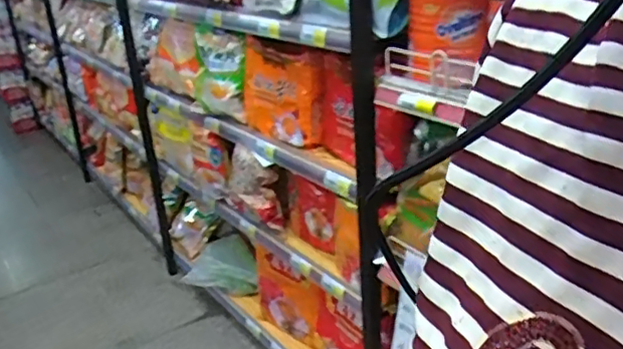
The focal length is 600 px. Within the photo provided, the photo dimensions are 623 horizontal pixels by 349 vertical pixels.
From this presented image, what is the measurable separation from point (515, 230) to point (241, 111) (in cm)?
141.5

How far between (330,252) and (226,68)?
0.564m

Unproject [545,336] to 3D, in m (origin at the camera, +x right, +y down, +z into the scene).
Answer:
(0.081, 0.056, 0.208)

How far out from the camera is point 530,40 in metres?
0.261

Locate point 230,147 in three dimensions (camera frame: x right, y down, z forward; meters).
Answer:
(-0.221, -0.073, 1.645)

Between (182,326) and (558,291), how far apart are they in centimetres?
197.5

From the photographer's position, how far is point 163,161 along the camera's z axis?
2.272 meters

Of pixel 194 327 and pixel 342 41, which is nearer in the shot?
pixel 342 41

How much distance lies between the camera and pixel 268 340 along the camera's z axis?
69.51 inches

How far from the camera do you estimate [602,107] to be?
0.708 feet

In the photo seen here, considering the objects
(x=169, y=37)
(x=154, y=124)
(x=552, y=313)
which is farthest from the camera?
(x=154, y=124)

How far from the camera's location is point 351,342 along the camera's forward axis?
1.479m

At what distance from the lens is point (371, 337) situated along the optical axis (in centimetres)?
128.6

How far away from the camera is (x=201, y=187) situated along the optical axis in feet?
6.138

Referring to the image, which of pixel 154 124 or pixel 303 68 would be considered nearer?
pixel 303 68

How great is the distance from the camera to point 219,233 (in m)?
2.291

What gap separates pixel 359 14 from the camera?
1042 mm

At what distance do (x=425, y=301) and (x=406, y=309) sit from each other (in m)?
0.919

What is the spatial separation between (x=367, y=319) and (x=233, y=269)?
84.4 centimetres

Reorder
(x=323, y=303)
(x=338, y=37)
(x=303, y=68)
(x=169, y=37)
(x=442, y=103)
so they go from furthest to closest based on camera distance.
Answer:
(x=169, y=37) > (x=323, y=303) > (x=303, y=68) > (x=338, y=37) > (x=442, y=103)

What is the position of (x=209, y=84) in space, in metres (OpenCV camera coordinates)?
(-0.278, -0.245, 1.643)

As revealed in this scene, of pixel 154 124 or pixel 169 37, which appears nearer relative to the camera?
pixel 169 37

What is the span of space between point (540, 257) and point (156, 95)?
199.7 centimetres
